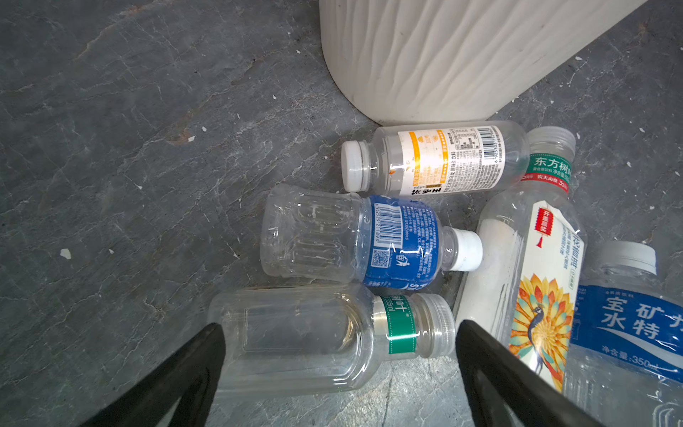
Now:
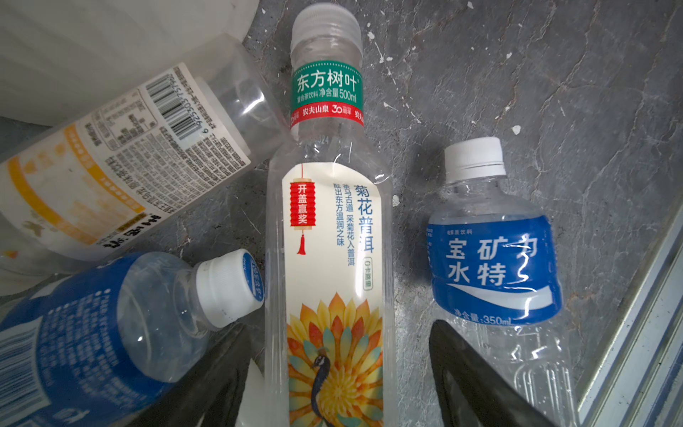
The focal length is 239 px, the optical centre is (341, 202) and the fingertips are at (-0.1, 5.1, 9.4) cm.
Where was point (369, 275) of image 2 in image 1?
[572, 280]
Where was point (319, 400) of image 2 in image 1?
[533, 332]
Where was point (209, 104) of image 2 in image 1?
[504, 150]
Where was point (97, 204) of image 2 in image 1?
[434, 169]
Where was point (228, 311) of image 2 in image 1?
[465, 263]
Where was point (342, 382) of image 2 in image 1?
[548, 330]
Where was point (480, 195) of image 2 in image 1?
[634, 280]
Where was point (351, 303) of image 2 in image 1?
[561, 289]
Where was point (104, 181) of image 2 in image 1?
[445, 161]
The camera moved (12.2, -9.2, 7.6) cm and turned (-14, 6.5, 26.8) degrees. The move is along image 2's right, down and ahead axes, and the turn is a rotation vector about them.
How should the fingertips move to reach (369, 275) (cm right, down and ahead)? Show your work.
Match in image 1: (572, 280)
Lens distortion: small
With the camera's turn undone = (572, 280) rotated by (14, -6.5, -26.8) degrees = (522, 122)
Shift in x = 522 − 369 = 153 px
Pixels from centre = 522 − 341 = 181 px
Depth = (focal length × move right − pixels from centre × move ahead) / shift = (239 × 12.2 − 181 × 7.6) / 153 = (2915.8 − 1375.6) / 153 = 1540.2 / 153 = 10.1 cm
Right of the camera ≈ 1.2 cm
Down from the camera ≈ 2.9 cm
From the fingertips = (right, down, depth) − fingertips = (1.2, 2.9, 10.1) − (-0.1, 5.1, 9.4) = (1.3, -2.2, 0.7) cm
Between the fingers? no
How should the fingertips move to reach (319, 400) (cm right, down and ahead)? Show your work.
Match in image 1: (533, 332)
Lens distortion: small
With the camera's turn undone = (533, 332) rotated by (14, -6.5, -26.8) degrees = (504, 180)
Shift in y = 180 − 400 = -220 px
Pixels from centre = 180 − 202 = -22 px
Depth = (focal length × move down − pixels from centre × move ahead) / shift = (239 × (-9.2) − (-22) × 7.6) / (-220) = (-2198.8 − (-167.2)) / (-220) = -2031.6 / (-220) = 9.2 cm
Right of the camera ≈ -0.9 cm
Down from the camera ≈ 7.2 cm
From the fingertips = (right, down, depth) − fingertips = (-0.9, 7.2, 9.2) − (-0.1, 5.1, 9.4) = (-0.8, 2.1, -0.2) cm
Between the fingers? maybe
